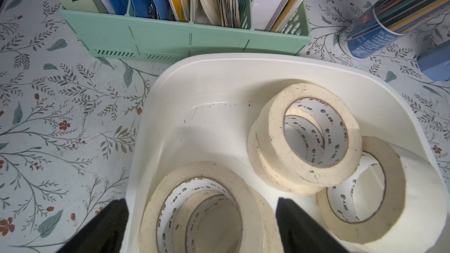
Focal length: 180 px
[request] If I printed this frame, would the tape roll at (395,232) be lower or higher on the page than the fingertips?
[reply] The tape roll at (395,232) is lower in the frame.
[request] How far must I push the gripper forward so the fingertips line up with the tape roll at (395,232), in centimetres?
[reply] 3.1 cm more.
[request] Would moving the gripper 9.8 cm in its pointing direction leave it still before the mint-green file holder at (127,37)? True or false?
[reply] true
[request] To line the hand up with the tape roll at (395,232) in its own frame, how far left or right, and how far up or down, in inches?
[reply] Go 6.9 in right and 3.0 in down.
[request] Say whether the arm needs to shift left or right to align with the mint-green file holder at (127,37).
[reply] For the mint-green file holder at (127,37), it's left.
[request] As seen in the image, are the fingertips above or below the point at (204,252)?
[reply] The fingertips appear above the point at (204,252) in the image.
